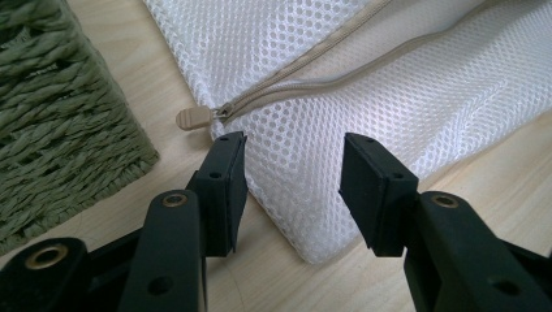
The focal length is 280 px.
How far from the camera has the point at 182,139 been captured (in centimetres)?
13.9

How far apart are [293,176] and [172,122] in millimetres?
67

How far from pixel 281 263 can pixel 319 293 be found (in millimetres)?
20

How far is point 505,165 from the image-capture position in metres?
0.151

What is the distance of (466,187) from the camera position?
14.3 centimetres

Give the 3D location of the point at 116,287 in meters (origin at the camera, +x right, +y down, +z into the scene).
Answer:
(-0.036, 0.030, 0.063)

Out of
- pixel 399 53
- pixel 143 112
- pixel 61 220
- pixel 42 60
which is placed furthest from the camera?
pixel 399 53

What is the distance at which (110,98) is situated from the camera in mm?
83

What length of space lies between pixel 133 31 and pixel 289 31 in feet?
0.303

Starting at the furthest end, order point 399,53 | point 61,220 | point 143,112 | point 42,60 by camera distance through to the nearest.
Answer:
point 399,53 → point 143,112 → point 61,220 → point 42,60

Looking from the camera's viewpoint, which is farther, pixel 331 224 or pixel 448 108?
pixel 448 108

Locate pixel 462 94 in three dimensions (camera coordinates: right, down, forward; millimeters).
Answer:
(103, -34, 154)

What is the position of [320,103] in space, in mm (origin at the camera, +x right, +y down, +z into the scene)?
(23, -27, 143)

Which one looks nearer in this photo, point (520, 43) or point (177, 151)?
point (177, 151)

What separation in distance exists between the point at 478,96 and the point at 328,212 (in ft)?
0.358

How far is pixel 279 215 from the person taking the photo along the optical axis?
0.406 feet

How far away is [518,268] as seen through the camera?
0.051 m

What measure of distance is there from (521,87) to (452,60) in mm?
42

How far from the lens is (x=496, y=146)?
0.155 meters

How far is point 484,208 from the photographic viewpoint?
0.140m

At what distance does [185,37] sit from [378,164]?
0.126 meters

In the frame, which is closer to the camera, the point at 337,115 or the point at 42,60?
the point at 42,60

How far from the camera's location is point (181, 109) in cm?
14.5
